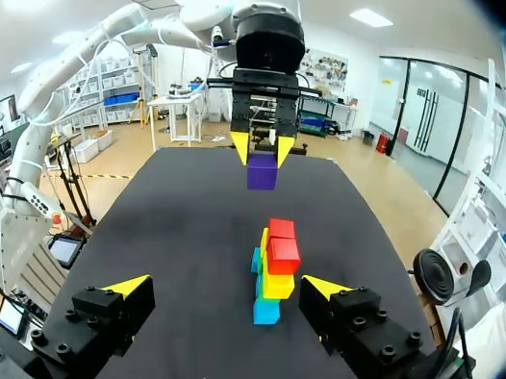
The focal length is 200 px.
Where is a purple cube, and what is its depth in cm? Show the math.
Position in the image: (261, 164)
Opposite edges: (262, 153), (262, 189)
Apparent size = 189 - 153 = 36 px
True size: about 4.0 cm
Depth = focal length * true size / apparent size = 200 * 4.0 / 36 = 22.2 cm
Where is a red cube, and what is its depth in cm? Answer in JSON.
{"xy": [282, 252], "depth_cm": 20.7}
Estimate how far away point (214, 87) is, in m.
0.211
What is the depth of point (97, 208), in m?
1.564
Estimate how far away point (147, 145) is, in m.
2.735
